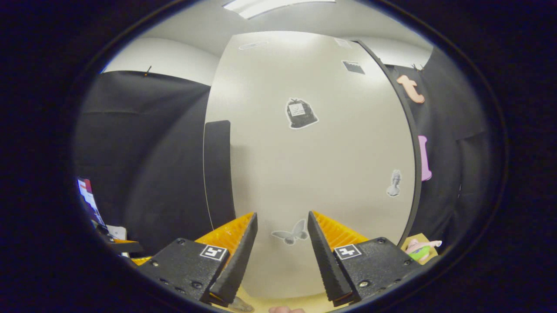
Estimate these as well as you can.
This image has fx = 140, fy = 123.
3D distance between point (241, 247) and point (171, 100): 129cm
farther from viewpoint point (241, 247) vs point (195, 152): point (195, 152)
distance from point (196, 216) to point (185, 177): 32cm
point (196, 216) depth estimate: 75cm
